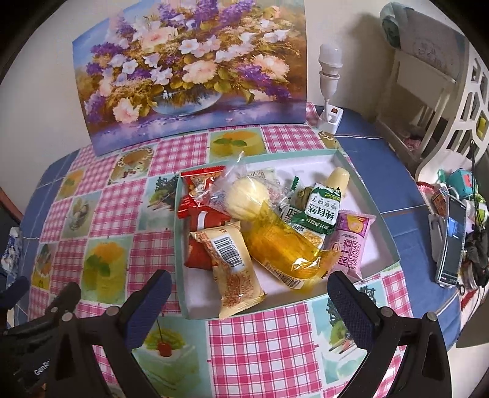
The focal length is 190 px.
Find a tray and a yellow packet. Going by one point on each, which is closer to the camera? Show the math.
Tray: at (199, 299), depth ≈ 21.1 cm
Yellow packet: at (274, 243), depth ≈ 18.8 cm
Depths: 18.8 < 21.1
Answer: yellow packet
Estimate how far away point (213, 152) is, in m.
0.357
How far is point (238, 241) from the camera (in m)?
0.192
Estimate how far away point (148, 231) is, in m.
0.267
